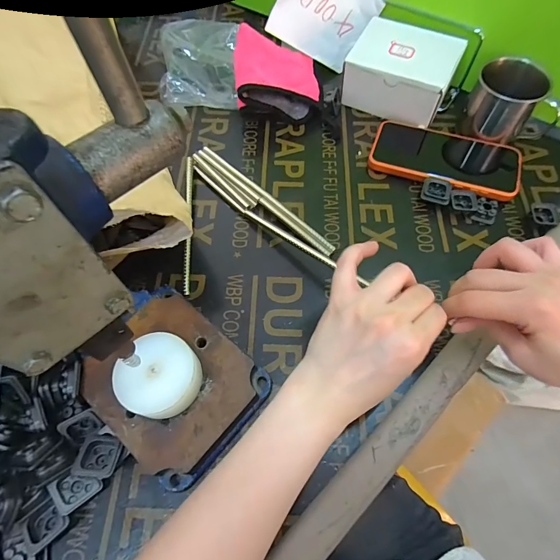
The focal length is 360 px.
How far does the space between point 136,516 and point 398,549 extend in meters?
0.271

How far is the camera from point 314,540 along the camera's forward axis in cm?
26.3

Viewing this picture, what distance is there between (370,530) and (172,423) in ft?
0.851

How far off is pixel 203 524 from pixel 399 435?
0.163 metres

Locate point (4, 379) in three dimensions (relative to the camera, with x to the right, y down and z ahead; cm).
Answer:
(-20.6, 7.4, 27.0)

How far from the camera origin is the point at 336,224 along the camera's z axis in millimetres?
394

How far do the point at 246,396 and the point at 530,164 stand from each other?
1.384ft

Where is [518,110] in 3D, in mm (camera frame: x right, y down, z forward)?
(266, -189, 403)

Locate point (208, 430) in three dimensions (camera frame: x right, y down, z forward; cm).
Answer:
(-5.5, 11.4, 27.5)

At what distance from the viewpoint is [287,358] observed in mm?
331

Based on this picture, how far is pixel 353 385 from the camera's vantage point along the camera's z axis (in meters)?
0.244

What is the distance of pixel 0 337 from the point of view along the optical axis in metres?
0.126

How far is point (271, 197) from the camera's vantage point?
0.397 meters

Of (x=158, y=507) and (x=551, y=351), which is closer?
(x=551, y=351)

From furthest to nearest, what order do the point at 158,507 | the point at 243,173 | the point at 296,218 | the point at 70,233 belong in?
1. the point at 243,173
2. the point at 296,218
3. the point at 158,507
4. the point at 70,233

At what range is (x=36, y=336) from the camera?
0.461ft

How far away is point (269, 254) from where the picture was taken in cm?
38.2

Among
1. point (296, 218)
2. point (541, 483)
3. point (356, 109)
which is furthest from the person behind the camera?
point (541, 483)

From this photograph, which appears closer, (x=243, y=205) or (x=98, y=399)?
(x=98, y=399)

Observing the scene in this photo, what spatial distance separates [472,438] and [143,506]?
27.96 inches

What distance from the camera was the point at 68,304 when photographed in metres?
0.141

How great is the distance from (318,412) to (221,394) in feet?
0.275

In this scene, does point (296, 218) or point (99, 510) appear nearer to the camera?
point (99, 510)
